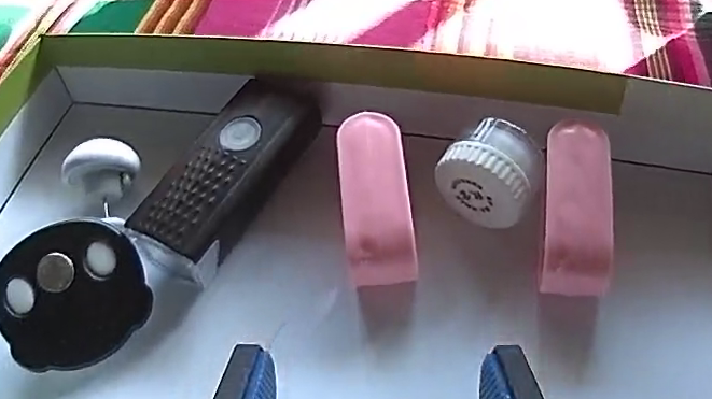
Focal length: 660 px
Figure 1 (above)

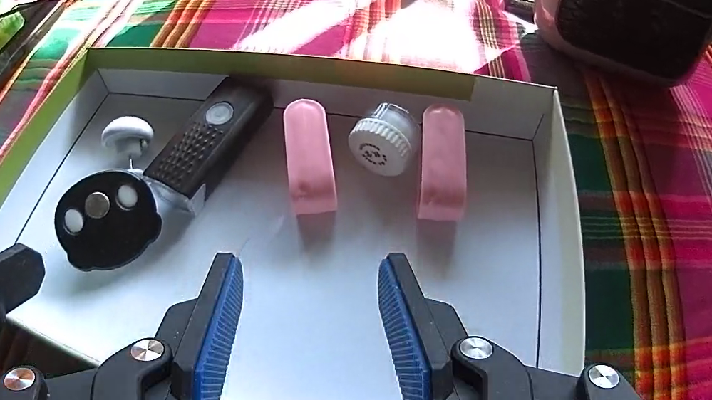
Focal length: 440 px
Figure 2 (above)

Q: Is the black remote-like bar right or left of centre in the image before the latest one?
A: left
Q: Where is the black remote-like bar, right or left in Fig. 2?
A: left
